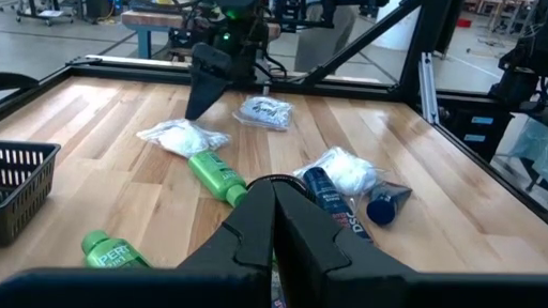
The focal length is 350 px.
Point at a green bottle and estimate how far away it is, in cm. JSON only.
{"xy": [226, 184], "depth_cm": 37.9}
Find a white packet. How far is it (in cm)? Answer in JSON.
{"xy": [178, 135], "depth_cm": 49.0}
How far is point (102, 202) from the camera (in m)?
0.373
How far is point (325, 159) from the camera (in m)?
0.457
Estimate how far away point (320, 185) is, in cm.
39.3
